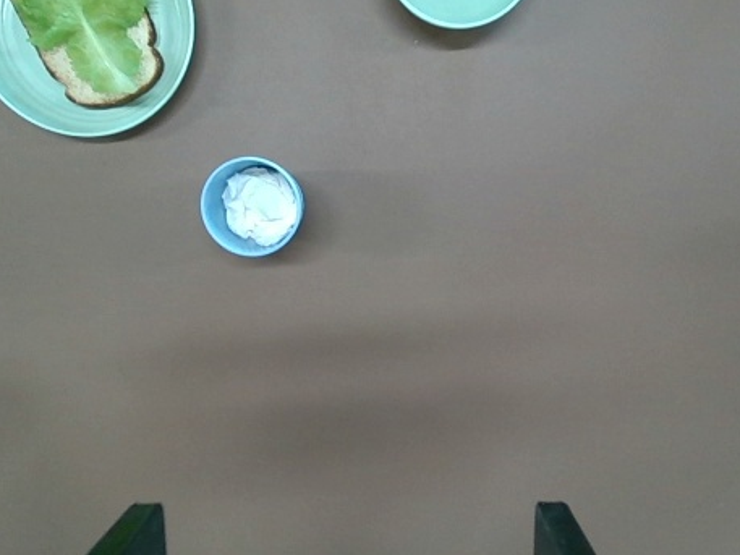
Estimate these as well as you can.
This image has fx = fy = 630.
From the viewpoint of this photo, point column 65, row 497 is 646 mm away.
The distance between the camera and point column 188, row 293 comes out to 614 mm.
Looking through the camera, point column 347, row 131 is about 591 mm away.
The distance between the camera and point column 348, row 15 comes out to 575 mm.
